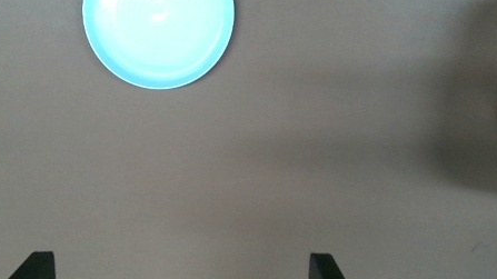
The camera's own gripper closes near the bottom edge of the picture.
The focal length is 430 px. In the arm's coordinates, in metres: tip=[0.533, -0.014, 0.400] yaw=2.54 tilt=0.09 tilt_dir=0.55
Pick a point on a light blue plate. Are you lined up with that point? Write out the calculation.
Light blue plate: pixel (157, 7)
Where the gripper would land: (213, 108)
Gap right in the image ~ -0.067 m
Gap up in the image ~ 0.131 m
Image right, in the arm's axes = (cos(yaw), sin(yaw)) = (cos(2.54), sin(2.54)) = (-0.824, 0.566)
Image up, in the arm's axes = (-sin(yaw), cos(yaw)) = (-0.566, -0.824)
Move = gap right * image right + gap up * image up = -0.067 * (-0.824, 0.566) + 0.131 * (-0.566, -0.824) = (-0.019, -0.146) m
New position = tip + move = (0.533, -0.014) + (-0.019, -0.146) = (0.514, -0.160) m
Distance to move = sqrt((-0.019)**2 + (-0.146)**2) = 0.147 m
Lined up (within 0.02 m)? 0.147 >= 0.02, so no
